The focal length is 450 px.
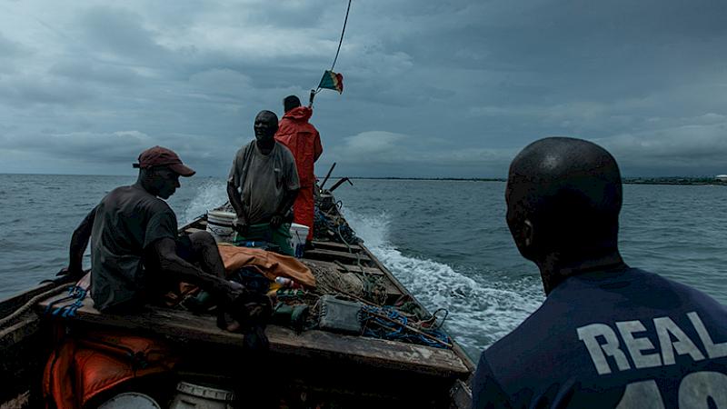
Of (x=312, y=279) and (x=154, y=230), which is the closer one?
(x=154, y=230)

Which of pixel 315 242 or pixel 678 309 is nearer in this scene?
pixel 678 309

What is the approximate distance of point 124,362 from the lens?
9.09ft

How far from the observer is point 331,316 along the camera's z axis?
3148 mm

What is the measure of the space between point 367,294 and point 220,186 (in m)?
32.3

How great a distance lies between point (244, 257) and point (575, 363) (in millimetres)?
3037

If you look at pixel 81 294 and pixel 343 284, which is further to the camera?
pixel 343 284

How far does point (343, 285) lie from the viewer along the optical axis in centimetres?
425

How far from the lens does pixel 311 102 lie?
7.63 metres

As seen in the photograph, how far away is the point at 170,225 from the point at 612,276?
2.51 m

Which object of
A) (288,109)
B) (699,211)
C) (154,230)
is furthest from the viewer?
(699,211)

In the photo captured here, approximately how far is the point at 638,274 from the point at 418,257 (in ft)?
38.2

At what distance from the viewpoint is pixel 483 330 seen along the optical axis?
278 inches

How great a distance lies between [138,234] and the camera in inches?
110

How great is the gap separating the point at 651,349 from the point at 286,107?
6.08 meters

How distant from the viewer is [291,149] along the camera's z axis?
20.3 feet

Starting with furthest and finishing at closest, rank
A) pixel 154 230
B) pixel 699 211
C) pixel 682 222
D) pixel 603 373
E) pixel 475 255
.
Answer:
pixel 699 211
pixel 682 222
pixel 475 255
pixel 154 230
pixel 603 373

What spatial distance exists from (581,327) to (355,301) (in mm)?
3117

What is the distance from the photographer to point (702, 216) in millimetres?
26922

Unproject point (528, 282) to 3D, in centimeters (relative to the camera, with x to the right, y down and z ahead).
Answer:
(385, 181, 1042)

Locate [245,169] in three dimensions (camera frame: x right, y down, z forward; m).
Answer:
(-1.23, -0.37, 4.69)

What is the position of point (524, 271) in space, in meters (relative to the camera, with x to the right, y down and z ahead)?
(4.22, 1.75, 11.70)

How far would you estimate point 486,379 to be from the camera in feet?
3.42
